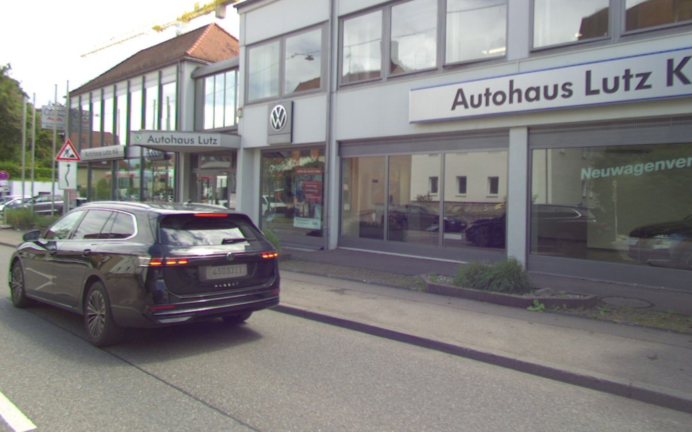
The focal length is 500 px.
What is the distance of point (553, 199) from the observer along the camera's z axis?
2813 cm

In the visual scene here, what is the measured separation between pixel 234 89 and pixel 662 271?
535 inches

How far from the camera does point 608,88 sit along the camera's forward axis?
824 cm

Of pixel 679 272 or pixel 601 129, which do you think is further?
pixel 601 129

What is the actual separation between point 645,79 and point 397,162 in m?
10.7

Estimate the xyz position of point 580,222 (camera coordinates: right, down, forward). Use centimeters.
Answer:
(821, 22, 1700)

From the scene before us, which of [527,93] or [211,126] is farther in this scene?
[211,126]

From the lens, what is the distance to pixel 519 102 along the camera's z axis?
9.58 meters

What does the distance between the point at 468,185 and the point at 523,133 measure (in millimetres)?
8738

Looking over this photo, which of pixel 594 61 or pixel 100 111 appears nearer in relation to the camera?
pixel 594 61

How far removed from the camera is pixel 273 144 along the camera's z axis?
1672cm

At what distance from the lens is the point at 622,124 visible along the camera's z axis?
8462 mm

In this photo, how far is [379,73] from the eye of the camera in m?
12.1

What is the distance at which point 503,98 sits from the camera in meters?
9.59

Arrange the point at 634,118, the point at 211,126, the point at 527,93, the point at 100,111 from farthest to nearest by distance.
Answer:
1. the point at 100,111
2. the point at 211,126
3. the point at 527,93
4. the point at 634,118

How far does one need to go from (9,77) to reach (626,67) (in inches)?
2131

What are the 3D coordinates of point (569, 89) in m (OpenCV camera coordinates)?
(4.06, -2.23, 8.70)

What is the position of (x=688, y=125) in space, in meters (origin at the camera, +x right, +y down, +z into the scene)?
(5.57, -1.42, 7.74)

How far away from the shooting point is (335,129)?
13.2 meters

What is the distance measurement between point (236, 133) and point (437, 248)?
8.18m

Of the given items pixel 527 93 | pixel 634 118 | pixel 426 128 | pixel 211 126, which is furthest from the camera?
pixel 211 126

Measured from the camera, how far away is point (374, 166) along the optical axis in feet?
61.6

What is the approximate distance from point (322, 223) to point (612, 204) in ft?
27.4
